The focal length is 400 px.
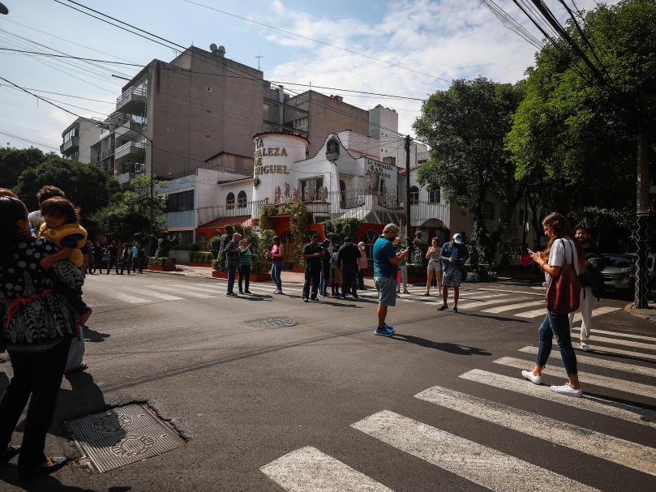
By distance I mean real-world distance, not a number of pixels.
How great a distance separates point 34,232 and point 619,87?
14306 mm

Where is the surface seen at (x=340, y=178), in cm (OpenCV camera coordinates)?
(88, -473, 2825)

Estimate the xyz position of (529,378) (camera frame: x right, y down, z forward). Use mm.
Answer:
(2417, 1586, 4901)

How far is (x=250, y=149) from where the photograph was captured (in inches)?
1849

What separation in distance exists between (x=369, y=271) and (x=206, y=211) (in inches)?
709

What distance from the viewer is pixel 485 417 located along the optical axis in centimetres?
386

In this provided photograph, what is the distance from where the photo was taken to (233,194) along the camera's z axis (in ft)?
114

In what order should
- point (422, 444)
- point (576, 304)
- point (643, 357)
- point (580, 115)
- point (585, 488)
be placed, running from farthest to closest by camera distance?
1. point (580, 115)
2. point (643, 357)
3. point (576, 304)
4. point (422, 444)
5. point (585, 488)

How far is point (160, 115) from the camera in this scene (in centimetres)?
3912

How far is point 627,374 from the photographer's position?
5.31m

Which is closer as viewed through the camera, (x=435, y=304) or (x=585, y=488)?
(x=585, y=488)

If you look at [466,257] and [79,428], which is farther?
[466,257]

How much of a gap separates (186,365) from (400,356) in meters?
3.02

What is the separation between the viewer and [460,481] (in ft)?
9.10

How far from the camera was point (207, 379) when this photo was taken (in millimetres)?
4676

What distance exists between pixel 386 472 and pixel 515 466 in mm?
976

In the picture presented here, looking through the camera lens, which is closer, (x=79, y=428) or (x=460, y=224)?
(x=79, y=428)

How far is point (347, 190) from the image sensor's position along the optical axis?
28.6 metres

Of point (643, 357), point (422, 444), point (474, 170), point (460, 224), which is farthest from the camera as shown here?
point (460, 224)

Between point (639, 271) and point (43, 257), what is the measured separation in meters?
14.4

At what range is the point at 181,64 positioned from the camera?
4163cm

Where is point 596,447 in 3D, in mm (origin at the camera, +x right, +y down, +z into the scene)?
(2163, 1630, 3316)

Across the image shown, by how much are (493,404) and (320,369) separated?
2055 millimetres
